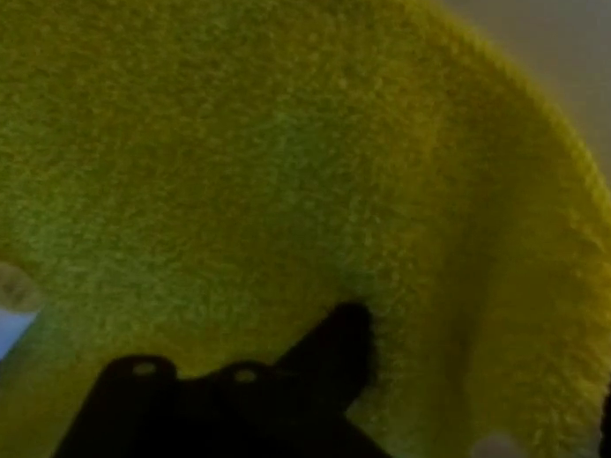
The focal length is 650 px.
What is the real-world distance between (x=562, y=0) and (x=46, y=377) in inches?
5.84

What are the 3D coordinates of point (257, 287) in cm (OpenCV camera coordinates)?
(-1.1, 1.4, 15.1)

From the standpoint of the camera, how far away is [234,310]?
153 millimetres

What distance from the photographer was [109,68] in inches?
5.53

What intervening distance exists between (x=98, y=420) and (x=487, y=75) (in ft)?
0.32

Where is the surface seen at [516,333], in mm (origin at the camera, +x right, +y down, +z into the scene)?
(44, 22, 134)

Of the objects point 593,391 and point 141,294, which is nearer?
point 593,391

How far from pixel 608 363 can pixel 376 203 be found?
2.21 inches

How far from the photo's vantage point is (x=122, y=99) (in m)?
0.14

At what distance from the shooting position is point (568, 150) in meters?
0.13

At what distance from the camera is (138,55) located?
139 mm

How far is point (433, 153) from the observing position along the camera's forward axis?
0.448ft

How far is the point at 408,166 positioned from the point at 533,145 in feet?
0.08

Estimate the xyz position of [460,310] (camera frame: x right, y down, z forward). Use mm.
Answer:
(35, 18, 145)

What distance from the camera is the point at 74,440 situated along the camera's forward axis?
100mm

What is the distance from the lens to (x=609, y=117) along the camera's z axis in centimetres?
13.8

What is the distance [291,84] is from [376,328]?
2.29 inches

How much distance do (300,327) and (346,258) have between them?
21 millimetres

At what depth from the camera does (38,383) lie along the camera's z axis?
165 mm

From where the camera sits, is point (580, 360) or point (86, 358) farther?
point (86, 358)
